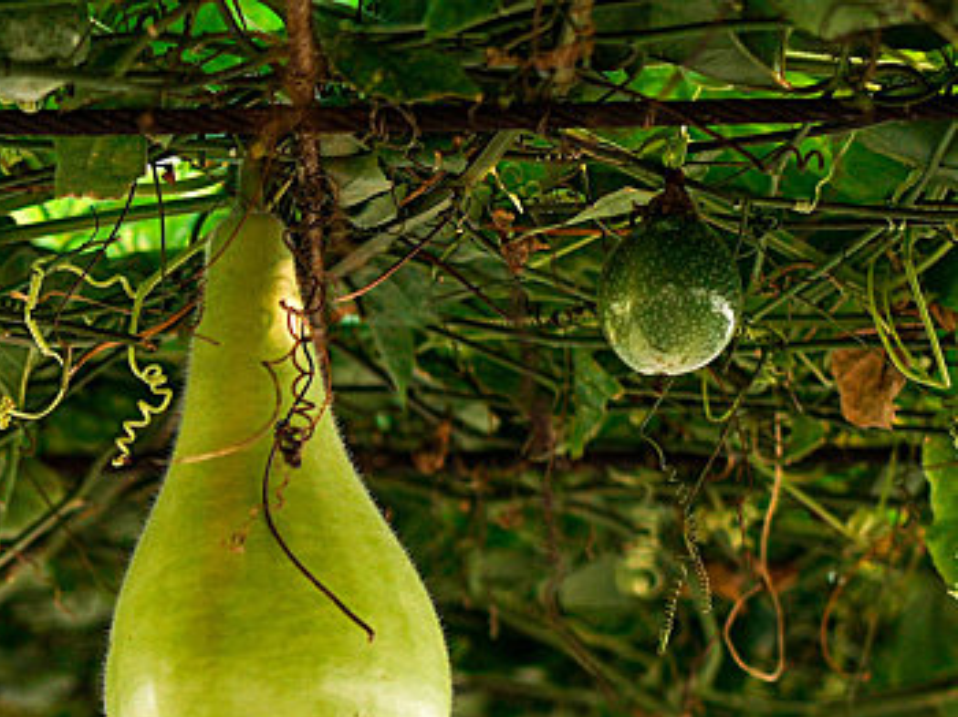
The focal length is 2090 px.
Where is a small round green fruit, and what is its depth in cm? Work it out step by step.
Position in the image: (669, 296)
Endpoints: (658, 373), (682, 214)
Apparent size = sqrt((682 - 658)^2 + (373 - 214)^2) = 161 px
Actual size: about 6.6 cm
Distance from the camera = focal length * actual size / apparent size = 2090 * 6.6 / 161 = 85.7 cm
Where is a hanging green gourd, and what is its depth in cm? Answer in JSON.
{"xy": [269, 603], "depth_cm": 81.0}
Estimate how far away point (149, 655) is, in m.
0.819
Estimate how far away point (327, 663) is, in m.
0.803
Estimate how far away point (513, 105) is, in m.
0.822
